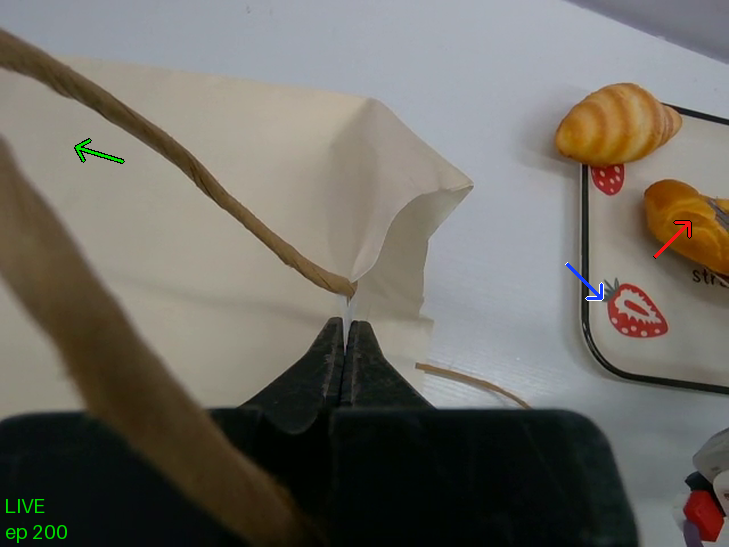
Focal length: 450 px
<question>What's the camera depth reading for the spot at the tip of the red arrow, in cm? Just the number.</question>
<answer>34.7</answer>
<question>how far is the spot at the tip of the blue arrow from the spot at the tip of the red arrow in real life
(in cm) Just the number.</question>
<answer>8.6</answer>
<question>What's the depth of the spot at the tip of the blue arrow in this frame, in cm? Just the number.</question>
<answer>37.6</answer>
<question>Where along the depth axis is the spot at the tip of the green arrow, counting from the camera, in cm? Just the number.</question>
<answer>32.7</answer>
